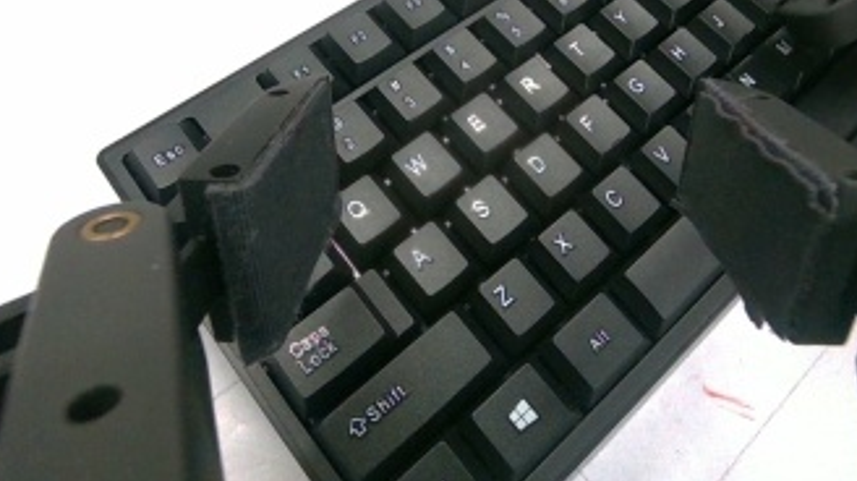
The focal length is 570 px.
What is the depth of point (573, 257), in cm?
13.4
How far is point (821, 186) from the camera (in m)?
0.075
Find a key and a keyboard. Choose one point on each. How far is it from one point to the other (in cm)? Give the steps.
Key: pixel (382, 424), depth ≈ 11.6 cm
Keyboard: pixel (521, 288), depth ≈ 13.0 cm
Offset across the image ≈ 3.9 cm
Depth offset = 13.0 − 11.6 = 1.4 cm
Total distance = √(offset across the image² + depth offset²) = √(3.9² + 1.4²) = 4.1 cm
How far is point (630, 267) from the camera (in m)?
0.135
